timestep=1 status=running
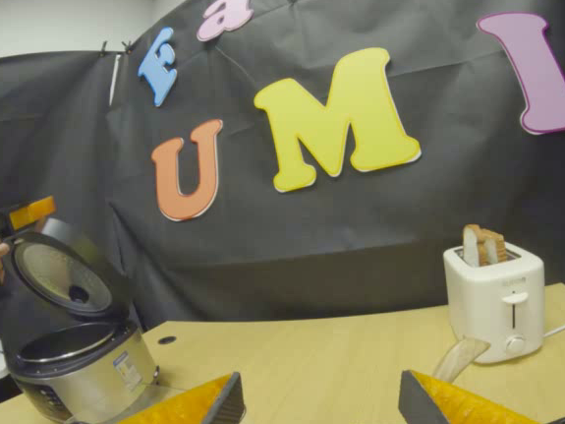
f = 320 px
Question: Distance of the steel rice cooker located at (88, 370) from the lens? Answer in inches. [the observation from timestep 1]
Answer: 13.5 inches

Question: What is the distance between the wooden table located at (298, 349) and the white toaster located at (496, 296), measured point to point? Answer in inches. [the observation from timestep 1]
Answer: 16.2 inches

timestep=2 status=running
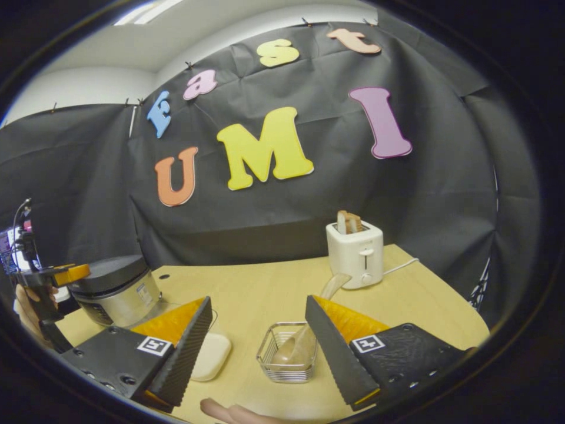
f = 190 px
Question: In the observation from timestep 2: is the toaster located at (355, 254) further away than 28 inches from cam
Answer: no

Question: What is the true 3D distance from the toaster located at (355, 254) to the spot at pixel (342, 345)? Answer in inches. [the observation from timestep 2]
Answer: 15.6 inches

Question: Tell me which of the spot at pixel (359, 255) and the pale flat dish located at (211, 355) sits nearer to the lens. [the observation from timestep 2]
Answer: the pale flat dish located at (211, 355)

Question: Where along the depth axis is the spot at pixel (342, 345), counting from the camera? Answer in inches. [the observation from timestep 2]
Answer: 2.7 inches

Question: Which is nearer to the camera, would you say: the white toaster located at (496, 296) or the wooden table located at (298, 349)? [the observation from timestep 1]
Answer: the white toaster

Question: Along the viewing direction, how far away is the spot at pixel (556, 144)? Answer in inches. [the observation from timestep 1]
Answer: 17.6 inches

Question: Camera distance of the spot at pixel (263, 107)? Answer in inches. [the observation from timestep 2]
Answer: 26.7 inches

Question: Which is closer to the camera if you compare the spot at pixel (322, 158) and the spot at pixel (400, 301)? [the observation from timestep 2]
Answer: the spot at pixel (400, 301)

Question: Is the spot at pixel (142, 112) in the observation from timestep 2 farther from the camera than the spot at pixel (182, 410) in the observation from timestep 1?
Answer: yes

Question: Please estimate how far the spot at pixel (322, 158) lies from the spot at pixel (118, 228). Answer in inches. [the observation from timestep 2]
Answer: 47.8 inches

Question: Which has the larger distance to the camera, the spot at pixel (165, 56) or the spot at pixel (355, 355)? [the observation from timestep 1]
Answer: the spot at pixel (165, 56)

